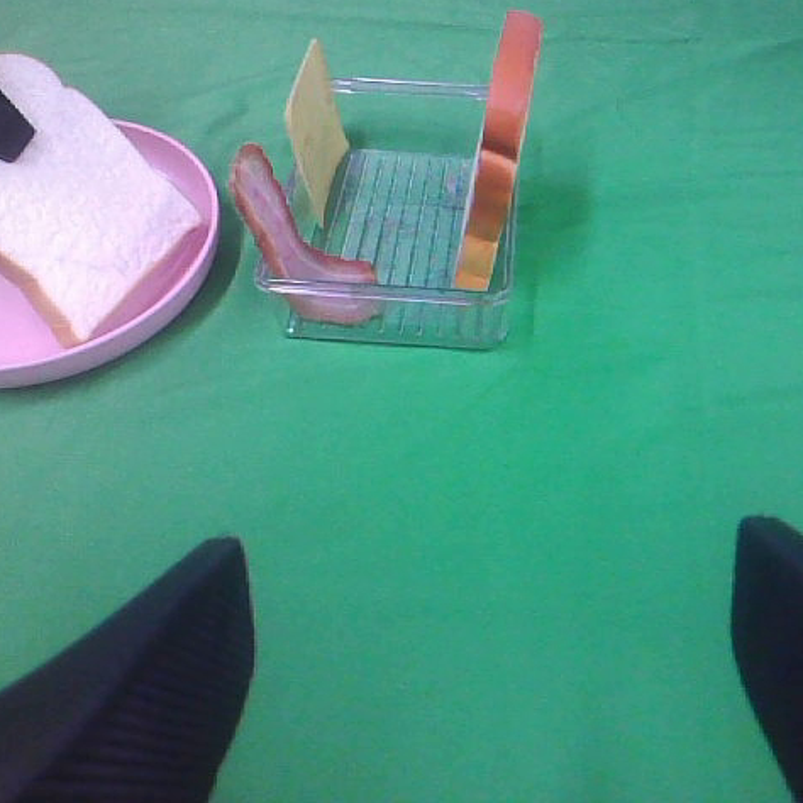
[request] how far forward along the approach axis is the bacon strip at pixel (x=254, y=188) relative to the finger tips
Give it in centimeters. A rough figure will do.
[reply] 33
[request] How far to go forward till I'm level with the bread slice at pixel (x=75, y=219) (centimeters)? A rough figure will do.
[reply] 36
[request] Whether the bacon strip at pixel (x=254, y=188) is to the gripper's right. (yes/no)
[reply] no
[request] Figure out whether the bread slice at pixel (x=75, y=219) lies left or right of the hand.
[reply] left
